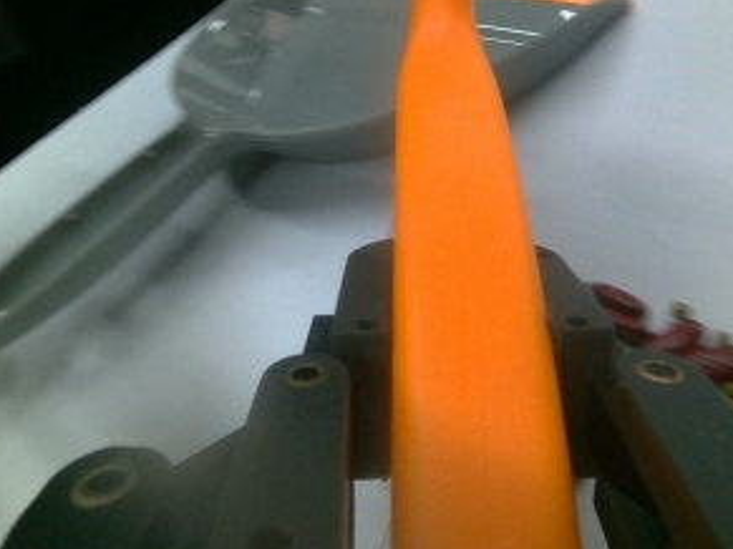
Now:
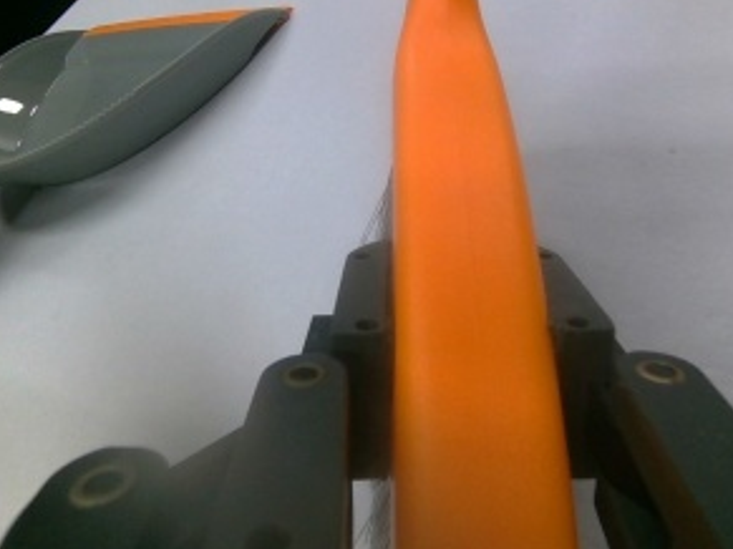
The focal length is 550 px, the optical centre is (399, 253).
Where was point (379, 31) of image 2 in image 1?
out of view
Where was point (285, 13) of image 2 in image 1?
[626, 4]
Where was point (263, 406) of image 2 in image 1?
on the gripper
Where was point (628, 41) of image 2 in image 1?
out of view
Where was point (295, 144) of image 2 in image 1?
[680, 194]
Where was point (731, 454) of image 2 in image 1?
on the gripper
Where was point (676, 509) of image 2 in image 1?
on the gripper
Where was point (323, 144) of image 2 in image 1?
out of view
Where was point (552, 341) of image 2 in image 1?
on the gripper
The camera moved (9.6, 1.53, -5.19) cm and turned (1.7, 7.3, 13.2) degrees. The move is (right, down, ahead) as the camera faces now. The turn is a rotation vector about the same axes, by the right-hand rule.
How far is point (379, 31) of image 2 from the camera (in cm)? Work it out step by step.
Match in image 1: out of view, so can't triangulate
Depth ≈ 24.2 cm
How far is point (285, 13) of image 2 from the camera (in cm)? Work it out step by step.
Match in image 1: (626, 4)
Lens distortion: small
Without the rotation = (626, 4) rotated by (-1.7, -7.3, -13.2) degrees = (489, -3)
Shift in x = 489 - 285 = 204 px
Pixels from centre = 489 - 399 = 90 px
Depth = (focal length × move right - pixels from centre × move ahead) / shift = (550 × 9.6 - 90 × (-5.19)) / 204 = (5280 - (-467.1)) / 204 = 5747.1 / 204 = 28.2 cm
